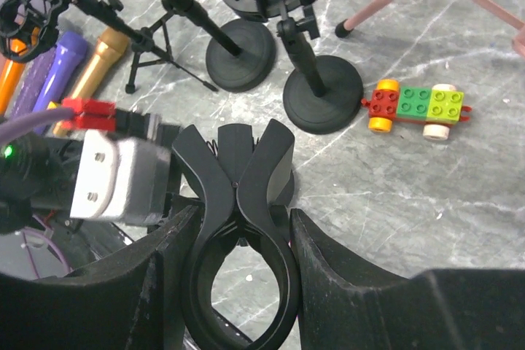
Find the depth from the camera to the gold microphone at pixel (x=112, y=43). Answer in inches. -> Roughly 21.9 in.
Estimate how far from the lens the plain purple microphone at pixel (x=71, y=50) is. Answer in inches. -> Roughly 23.4 in.
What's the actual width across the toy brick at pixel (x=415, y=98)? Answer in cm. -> Roughly 3.2 cm.
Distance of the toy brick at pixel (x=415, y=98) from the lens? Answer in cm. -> Roughly 35.7 cm.
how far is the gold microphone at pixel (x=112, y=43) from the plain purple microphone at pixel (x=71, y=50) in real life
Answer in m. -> Roughly 0.102 m.
